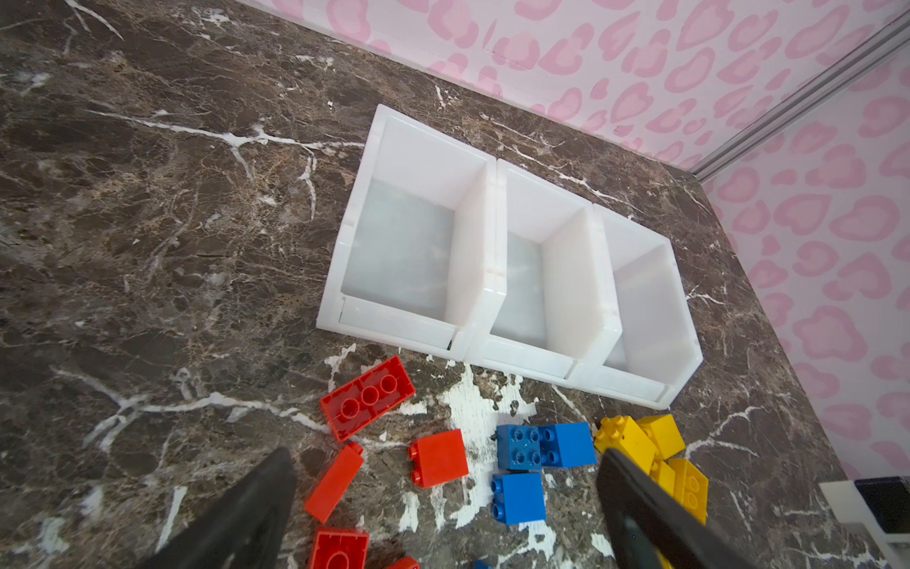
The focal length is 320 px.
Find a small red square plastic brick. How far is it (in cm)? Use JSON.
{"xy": [437, 451], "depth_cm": 24.6}
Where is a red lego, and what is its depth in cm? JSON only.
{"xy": [368, 398], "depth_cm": 24.1}
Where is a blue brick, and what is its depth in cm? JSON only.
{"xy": [519, 506], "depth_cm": 25.4}
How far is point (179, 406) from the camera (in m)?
0.21
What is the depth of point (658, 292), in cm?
36.8
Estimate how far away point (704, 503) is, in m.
0.32
